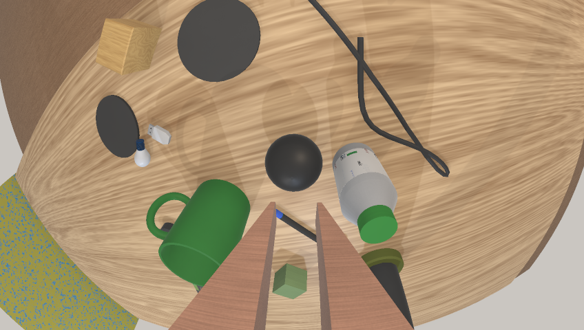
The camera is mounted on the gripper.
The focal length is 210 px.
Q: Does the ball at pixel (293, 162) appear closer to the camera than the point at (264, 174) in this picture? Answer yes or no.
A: yes
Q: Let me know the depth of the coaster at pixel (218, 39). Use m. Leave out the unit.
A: 0.177
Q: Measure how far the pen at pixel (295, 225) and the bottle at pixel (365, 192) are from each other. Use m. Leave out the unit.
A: 0.146
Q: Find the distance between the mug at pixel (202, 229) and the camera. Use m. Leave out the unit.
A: 0.187
